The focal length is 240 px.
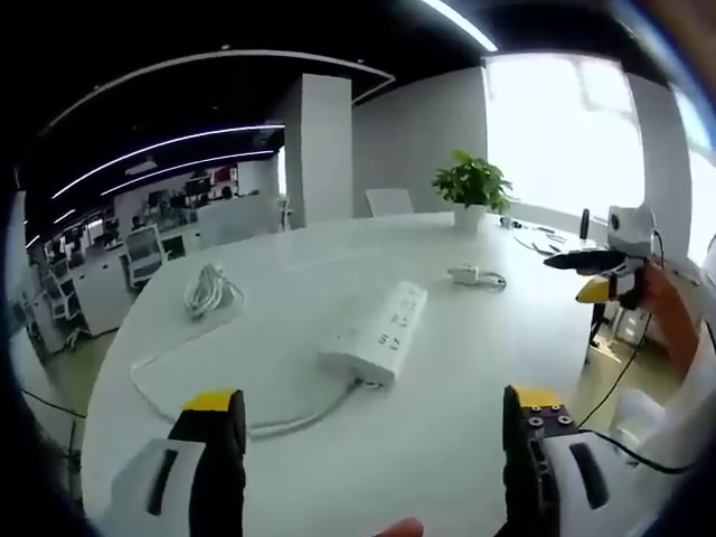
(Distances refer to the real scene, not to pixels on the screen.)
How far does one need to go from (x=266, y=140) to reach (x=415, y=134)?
348.9cm

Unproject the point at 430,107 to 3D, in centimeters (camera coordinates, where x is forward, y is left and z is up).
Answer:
(237.9, -78.9, 220.8)

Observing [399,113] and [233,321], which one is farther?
[399,113]

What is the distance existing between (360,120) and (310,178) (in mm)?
1571

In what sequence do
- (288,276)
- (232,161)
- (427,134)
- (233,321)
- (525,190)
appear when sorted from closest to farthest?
(233,321) → (288,276) → (525,190) → (427,134) → (232,161)

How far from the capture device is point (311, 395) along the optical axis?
8.68 inches

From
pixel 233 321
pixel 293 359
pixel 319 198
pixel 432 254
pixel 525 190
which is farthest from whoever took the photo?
pixel 319 198

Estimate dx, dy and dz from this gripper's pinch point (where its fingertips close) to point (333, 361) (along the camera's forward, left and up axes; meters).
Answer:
(0.123, 0.036, -0.040)

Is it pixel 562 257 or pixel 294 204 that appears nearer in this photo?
pixel 562 257

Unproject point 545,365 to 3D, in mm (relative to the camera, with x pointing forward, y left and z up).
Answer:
(231, -232, -113)

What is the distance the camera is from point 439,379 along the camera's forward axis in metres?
0.238

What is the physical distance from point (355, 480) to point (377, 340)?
15.7 centimetres

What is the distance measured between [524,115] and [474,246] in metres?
2.134

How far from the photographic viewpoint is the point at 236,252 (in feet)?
2.430

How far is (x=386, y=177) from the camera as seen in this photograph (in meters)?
3.301

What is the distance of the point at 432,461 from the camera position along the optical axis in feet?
0.484

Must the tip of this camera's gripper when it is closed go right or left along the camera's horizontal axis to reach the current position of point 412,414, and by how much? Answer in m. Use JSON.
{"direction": "right", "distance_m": 0.044}

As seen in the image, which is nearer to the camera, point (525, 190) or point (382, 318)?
point (382, 318)

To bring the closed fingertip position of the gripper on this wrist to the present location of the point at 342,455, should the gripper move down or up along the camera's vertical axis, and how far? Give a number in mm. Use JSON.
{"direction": "down", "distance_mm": 97}

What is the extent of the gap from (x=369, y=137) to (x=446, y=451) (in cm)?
399.1

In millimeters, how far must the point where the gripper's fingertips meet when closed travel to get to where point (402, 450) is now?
106

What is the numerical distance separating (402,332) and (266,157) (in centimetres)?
545.7

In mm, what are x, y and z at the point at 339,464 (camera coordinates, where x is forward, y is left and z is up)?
(148, 24, -151)

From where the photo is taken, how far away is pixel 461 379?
0.234m

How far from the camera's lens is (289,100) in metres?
2.710

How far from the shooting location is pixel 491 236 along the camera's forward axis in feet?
2.994

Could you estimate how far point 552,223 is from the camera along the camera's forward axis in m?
1.693
